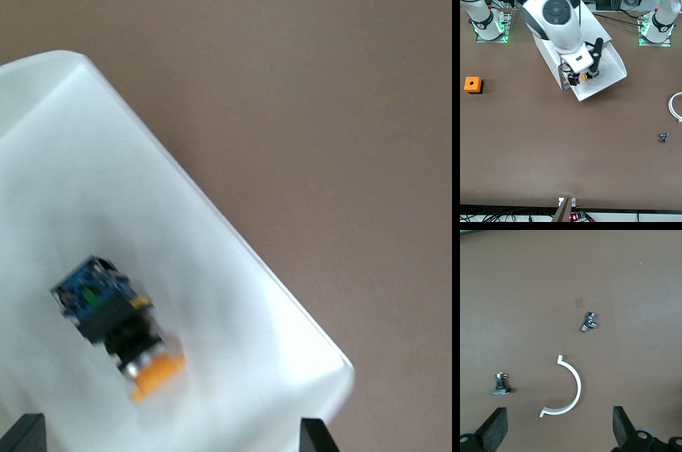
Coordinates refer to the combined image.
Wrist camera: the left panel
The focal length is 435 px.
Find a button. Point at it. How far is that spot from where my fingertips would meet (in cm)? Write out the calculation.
Where the fingertips would meet: at (176, 428), depth ≈ 16.4 cm
Button: at (116, 325), depth ≈ 24.7 cm
Ahead = object depth − fingertip depth = 24.7 − 16.4 = 8.3 cm
Right of the fingertips ≈ -3.9 cm
Down from the fingertips ≈ -2.9 cm
Total distance = √(ahead² + right² + down²) = √(8.3² + (-3.9)² + (-2.9)²) = 9.6 cm
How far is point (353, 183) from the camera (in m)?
0.411
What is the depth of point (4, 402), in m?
0.287
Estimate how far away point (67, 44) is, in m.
0.459
